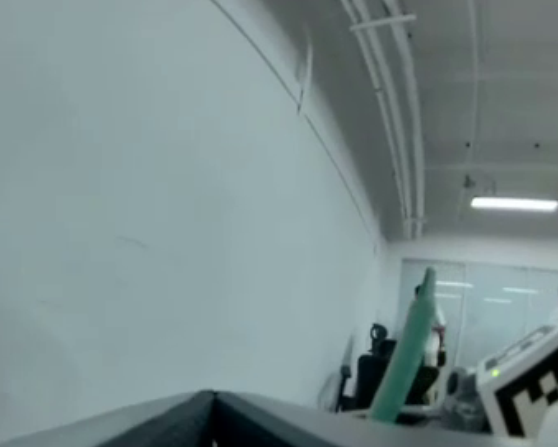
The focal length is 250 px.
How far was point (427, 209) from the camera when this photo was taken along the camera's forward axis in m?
4.12

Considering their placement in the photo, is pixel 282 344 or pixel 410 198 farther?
pixel 410 198

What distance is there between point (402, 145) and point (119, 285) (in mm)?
2499

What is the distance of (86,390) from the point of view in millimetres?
348

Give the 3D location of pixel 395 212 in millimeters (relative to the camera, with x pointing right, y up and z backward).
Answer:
(1961, 213, -4293)

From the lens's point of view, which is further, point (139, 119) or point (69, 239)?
point (139, 119)

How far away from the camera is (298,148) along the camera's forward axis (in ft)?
4.30

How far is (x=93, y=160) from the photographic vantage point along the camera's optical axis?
1.386 feet

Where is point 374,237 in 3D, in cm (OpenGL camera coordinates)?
(120.5, -15.4, -323.3)

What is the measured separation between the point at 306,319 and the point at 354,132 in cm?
189.2

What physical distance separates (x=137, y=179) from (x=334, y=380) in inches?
88.99

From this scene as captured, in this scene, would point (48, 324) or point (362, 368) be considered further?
point (362, 368)

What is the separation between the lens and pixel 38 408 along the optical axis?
248 millimetres

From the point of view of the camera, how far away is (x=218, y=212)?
2.493 feet

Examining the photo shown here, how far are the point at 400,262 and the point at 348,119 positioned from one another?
9.067ft

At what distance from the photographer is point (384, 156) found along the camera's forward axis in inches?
134.06

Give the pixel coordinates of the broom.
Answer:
(417, 345)

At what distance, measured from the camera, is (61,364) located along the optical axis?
0.32 metres
